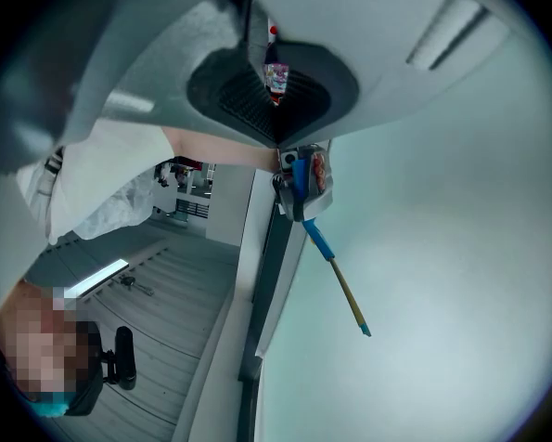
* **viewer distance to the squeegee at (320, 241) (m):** 0.2
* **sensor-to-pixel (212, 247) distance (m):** 3.2
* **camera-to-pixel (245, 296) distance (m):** 1.7
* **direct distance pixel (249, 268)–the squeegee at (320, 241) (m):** 1.5
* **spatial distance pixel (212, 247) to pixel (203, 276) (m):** 1.0
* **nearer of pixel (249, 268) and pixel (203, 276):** pixel (249, 268)
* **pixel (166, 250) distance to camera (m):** 2.6
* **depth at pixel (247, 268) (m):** 1.6
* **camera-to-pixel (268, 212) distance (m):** 1.4
